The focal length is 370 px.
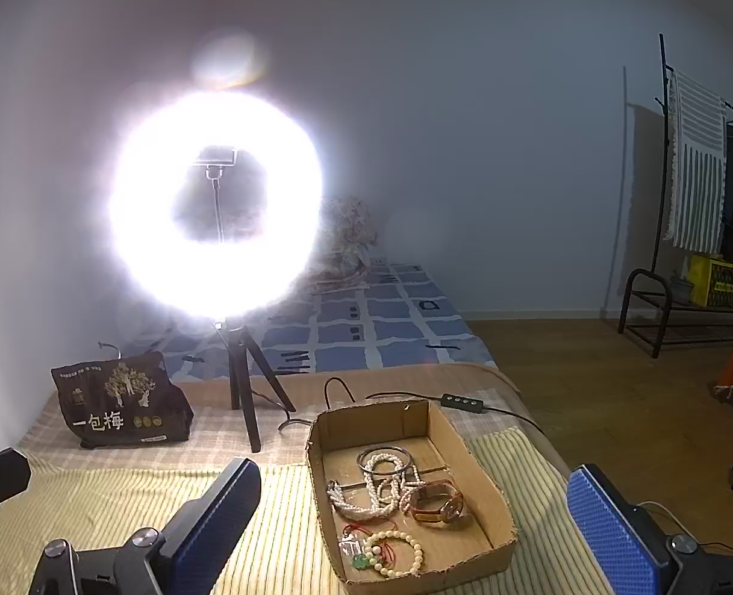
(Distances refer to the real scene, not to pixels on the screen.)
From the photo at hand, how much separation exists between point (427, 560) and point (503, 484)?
148mm

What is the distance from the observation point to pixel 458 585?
26.1 cm

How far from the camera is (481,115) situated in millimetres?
1588

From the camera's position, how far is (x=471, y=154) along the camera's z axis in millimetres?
1647

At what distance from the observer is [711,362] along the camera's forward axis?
4.115 ft

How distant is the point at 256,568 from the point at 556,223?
1.952 m

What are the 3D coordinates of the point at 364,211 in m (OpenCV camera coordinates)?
(-0.013, -0.304, 1.292)

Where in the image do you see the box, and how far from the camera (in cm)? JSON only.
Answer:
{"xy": [480, 476], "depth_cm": 34.7}

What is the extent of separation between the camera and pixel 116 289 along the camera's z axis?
0.930m

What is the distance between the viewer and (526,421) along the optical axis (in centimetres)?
52.4

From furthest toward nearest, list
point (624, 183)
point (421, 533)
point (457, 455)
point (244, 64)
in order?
point (624, 183)
point (244, 64)
point (457, 455)
point (421, 533)

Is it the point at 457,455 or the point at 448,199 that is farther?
the point at 448,199

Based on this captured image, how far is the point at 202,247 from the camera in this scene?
46.4 cm

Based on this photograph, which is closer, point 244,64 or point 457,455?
point 457,455

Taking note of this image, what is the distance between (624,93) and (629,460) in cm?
194.9

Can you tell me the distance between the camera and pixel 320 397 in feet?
2.039

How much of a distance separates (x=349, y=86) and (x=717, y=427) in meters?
2.094

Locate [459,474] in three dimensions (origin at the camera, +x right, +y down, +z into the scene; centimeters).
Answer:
(10.9, 21.1, 39.7)
